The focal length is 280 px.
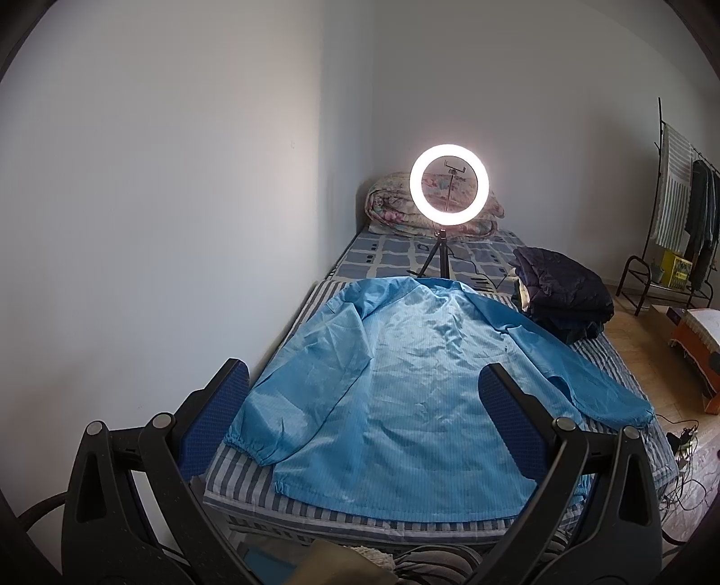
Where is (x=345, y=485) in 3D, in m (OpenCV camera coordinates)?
(-0.023, 0.303, 0.346)

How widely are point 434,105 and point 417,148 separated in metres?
0.337

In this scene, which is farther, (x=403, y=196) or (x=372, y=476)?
(x=403, y=196)

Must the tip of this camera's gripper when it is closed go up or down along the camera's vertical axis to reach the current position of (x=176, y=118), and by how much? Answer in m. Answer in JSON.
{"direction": "up", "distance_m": 0.264}

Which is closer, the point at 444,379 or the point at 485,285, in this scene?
the point at 444,379

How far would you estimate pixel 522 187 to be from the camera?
1.655 m

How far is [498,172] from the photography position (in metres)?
1.647

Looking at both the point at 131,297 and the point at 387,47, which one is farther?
the point at 387,47

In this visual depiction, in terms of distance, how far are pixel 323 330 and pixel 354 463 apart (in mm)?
352

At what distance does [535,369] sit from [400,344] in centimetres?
34.1

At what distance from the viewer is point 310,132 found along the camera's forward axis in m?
0.743

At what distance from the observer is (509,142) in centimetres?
153.7

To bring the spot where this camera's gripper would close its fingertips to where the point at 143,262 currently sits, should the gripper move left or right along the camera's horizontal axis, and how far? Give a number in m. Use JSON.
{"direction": "left", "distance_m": 0.272}

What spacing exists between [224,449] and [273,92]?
28.64 inches

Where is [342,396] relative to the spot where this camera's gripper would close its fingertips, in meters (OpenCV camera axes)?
(-0.034, 0.180, 0.383)

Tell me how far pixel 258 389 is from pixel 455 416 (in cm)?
38.1

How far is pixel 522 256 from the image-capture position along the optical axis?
2.656ft

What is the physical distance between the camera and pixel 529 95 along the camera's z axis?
133.8cm

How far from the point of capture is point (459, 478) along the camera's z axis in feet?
1.153

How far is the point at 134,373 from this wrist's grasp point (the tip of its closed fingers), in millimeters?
326

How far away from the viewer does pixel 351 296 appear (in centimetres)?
80.5

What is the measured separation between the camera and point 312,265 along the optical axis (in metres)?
0.907

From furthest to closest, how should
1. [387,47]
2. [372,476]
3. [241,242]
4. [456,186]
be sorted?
[387,47]
[456,186]
[241,242]
[372,476]

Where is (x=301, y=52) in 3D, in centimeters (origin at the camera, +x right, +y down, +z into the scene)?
(-16.5, -65.7, 56.5)

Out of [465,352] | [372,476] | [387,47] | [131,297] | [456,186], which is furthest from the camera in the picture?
[387,47]

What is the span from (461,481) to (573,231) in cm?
214.9

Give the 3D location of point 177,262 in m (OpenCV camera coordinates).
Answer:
(-0.261, -0.034, 0.337)
